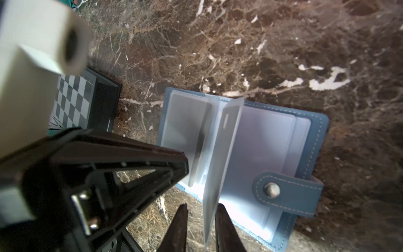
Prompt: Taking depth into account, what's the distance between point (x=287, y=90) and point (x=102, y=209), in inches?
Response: Looks like 6 in.

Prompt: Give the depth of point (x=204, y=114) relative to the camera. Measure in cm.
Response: Somewhere near 14 cm.

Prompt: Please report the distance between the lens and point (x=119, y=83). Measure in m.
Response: The depth is 0.25 m.

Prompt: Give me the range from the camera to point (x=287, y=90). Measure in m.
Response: Roughly 0.11 m from the viewpoint.

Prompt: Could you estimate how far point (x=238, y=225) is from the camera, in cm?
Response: The depth is 13 cm.

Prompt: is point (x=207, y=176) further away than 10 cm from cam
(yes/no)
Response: yes

